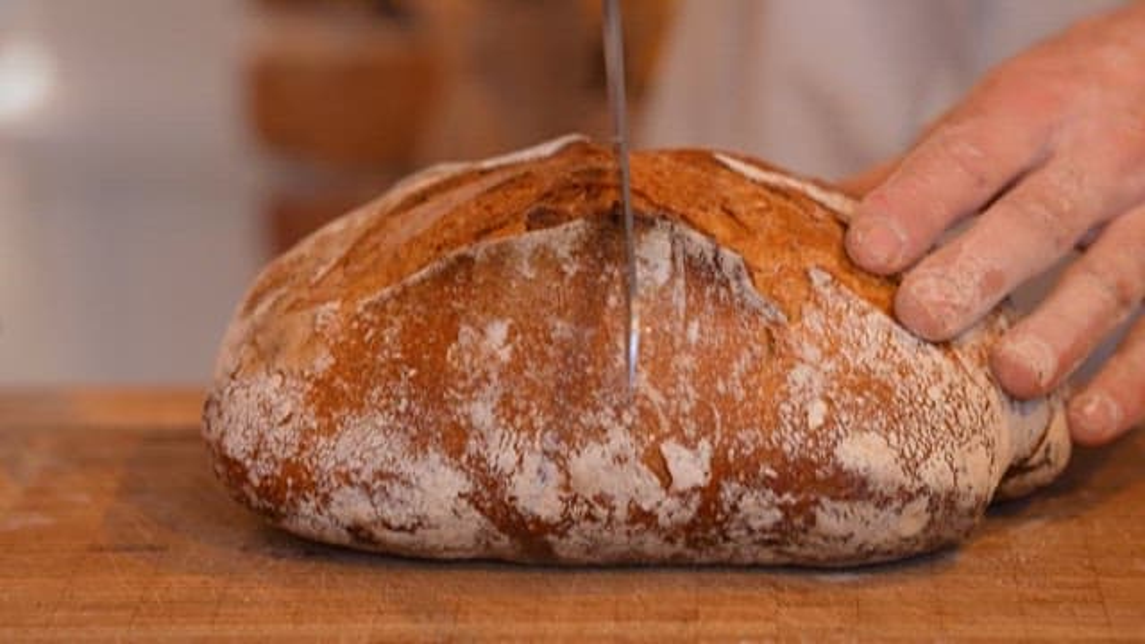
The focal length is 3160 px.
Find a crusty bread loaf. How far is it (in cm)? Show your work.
Location: (534, 389)
Opposite edges: (226, 353), (1056, 410)
Apparent size = √((1056 − 226)² + (410 − 353)²) = 832 px
Physical size ≈ 26.0 cm
Depth = focal length × physical size / apparent size = 3160 × 26.0 / 832 = 98.8 cm
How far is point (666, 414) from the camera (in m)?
0.97
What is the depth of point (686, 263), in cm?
99.2
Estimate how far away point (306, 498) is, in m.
0.99
